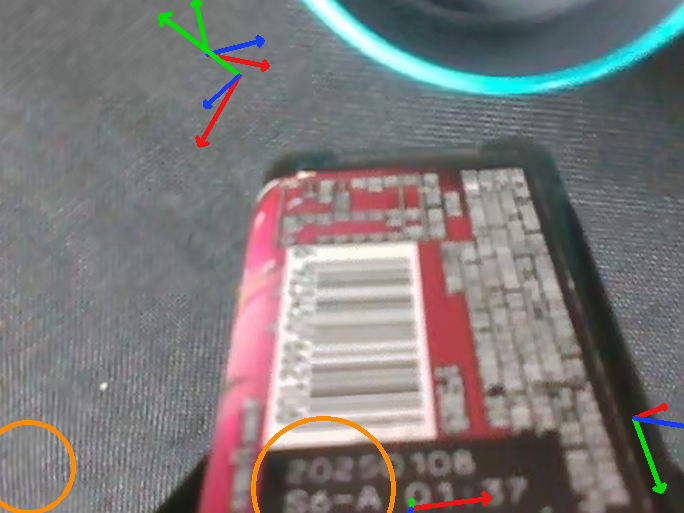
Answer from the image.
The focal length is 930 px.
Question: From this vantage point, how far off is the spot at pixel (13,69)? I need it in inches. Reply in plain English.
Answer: 11.0 inches, roughly.

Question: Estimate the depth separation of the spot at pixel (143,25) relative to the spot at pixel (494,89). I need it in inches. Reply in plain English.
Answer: Depth difference is 1.6 inches.

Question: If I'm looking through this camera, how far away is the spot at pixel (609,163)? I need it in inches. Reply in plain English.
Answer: That's 11.0 inches.

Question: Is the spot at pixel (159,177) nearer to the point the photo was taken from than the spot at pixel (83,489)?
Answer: Yes.

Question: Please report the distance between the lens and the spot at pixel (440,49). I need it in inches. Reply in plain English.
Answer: I'd say 9.5 inches.

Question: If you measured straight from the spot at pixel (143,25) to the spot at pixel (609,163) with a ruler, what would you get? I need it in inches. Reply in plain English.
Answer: That's roughly 5.6 inches.

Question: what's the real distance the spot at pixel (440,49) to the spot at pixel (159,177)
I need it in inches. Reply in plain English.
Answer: Straight line: 3.9 inches.

